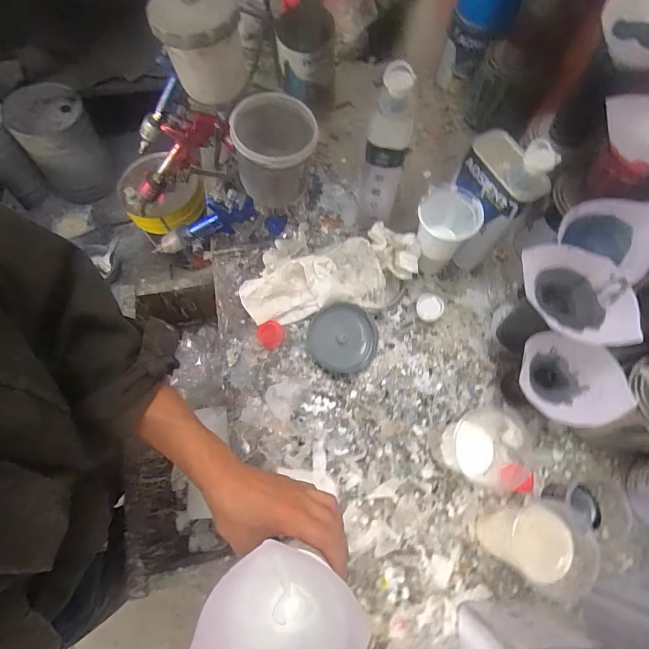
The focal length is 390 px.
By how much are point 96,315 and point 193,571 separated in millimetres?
419

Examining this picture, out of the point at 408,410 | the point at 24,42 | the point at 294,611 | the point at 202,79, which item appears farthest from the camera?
the point at 24,42

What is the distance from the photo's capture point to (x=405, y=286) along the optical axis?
627 mm

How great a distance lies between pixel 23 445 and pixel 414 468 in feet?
1.44

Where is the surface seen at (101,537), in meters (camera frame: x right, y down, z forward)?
(-0.248, 0.237, 0.432)

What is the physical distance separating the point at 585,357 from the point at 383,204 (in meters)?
0.35

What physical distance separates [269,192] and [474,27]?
506mm

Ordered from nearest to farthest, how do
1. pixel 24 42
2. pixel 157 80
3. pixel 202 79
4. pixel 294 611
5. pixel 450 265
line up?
pixel 294 611 → pixel 202 79 → pixel 450 265 → pixel 24 42 → pixel 157 80

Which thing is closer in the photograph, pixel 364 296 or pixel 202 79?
pixel 202 79

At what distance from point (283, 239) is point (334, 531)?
41.6 cm

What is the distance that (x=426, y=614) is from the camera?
477mm

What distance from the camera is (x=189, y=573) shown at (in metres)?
0.56

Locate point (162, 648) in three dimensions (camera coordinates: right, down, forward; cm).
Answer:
(-46.6, 92.9, 111.6)

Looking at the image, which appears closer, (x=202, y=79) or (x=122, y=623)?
(x=202, y=79)

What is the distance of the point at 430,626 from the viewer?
1.550ft

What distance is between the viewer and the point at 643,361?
46.2cm

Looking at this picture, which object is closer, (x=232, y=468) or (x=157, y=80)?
(x=232, y=468)

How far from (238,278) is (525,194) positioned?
43.3 cm

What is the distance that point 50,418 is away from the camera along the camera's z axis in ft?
0.93

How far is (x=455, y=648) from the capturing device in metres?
0.47

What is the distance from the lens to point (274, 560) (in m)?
0.33

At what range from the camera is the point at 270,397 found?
56.2 centimetres

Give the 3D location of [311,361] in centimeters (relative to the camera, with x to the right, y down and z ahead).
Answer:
(-1.9, 5.6, 58.2)
